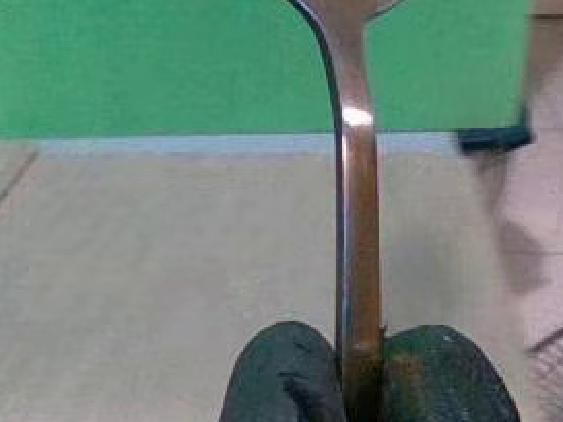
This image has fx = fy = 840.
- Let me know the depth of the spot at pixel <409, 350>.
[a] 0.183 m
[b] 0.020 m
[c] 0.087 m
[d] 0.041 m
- c
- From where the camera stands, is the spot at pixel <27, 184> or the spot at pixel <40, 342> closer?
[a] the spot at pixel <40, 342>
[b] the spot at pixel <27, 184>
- a
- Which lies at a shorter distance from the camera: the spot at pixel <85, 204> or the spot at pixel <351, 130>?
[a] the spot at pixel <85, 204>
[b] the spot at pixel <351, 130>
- b
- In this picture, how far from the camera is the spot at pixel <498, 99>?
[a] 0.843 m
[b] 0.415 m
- b
